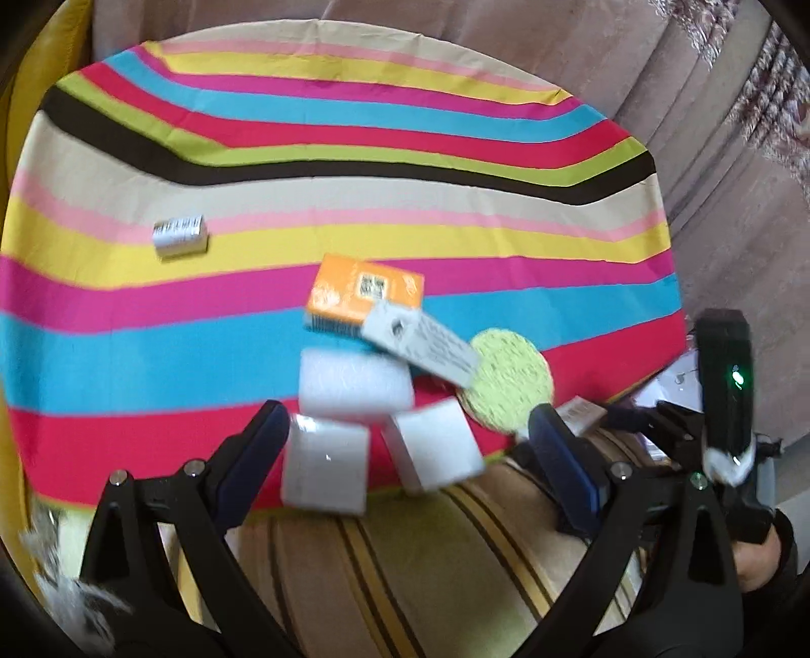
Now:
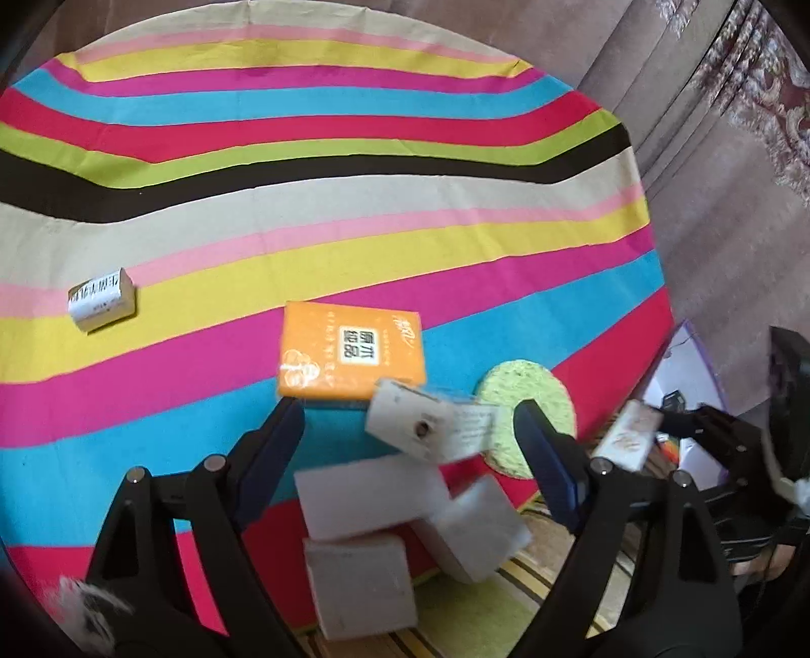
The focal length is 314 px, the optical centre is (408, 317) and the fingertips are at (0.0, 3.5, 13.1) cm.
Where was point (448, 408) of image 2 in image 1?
[418, 315]
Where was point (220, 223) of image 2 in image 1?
[282, 199]
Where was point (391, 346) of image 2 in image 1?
[396, 292]
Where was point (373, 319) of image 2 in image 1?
[386, 271]
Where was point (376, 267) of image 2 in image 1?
[402, 246]
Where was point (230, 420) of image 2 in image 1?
[263, 332]
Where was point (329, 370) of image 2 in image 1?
[346, 299]
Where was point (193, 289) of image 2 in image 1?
[254, 241]
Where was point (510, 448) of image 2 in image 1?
[484, 396]
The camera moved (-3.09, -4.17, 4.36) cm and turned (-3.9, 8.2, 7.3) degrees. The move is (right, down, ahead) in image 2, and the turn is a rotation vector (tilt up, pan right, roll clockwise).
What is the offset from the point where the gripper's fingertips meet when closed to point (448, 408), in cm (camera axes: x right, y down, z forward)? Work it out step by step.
In image 1: (418, 315)
Lens distortion: small
Without the rotation = (418, 315) rotated by (3.9, -8.2, -7.3) degrees = (371, 295)
Shift in y = 295 − 408 = -113 px
Pixels from centre = 295 − 317 = -22 px
Depth = (focal length × move down − pixels from centre × move ahead) ÷ shift = (314 × (-4.17) − (-22) × 4.36) ÷ (-113) = (-1309.38 − (-95.92)) ÷ (-113) = -1213.46 ÷ (-113) = 10.7 cm
Right of the camera = (x − centre x) × depth ÷ focal length = (448 − 408) × 10.7 ÷ 314 = 1.4 cm
Down from the camera = (y − centre y) × depth ÷ focal length = (408 − 317) × 10.7 ÷ 314 = 3.1 cm
Offset = (right, down, depth) − fingertips = (1.4, 3.1, 10.7) − (0.0, 3.5, 13.1) = (1.4, -0.4, -2.4) cm
Between the fingers? yes
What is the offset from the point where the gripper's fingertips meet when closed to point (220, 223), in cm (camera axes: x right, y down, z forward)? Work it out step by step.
In image 1: (282, 199)
Lens distortion: significant, but it mostly cancels in the depth
Without the rotation = (282, 199) rotated by (3.9, -8.2, -7.3) degrees = (204, 186)
Shift in y = 186 − 223 = -37 px
Pixels from centre = 186 − 317 = -131 px
Depth = (focal length × move down − pixels from centre × move ahead) ÷ shift = (314 × (-4.17) − (-131) × 4.36) ÷ (-37) = (-1309.38 − (-571.16)) ÷ (-37) = -738.22 ÷ (-37) = 20.0 cm
Right of the camera ≈ -14.4 cm
Down from the camera ≈ -7.2 cm
Offset = (right, down, depth) − fingertips = (-14.4, -7.2, 20.0) − (0.0, 3.5, 13.1) = (-14.4, -10.7, 6.9) cm
Between the fingers? no
